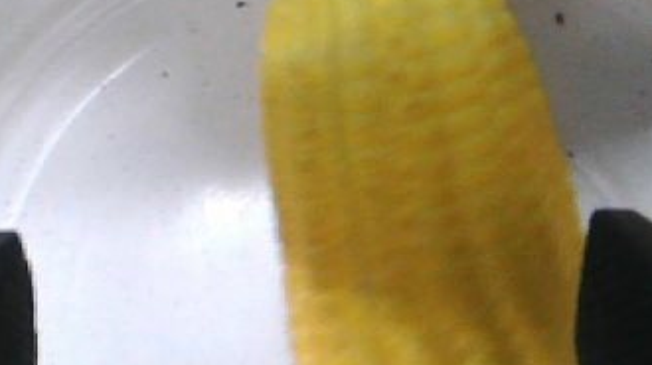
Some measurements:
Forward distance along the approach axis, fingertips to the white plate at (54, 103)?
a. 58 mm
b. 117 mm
a. 58 mm
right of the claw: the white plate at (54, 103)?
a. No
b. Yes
a. No
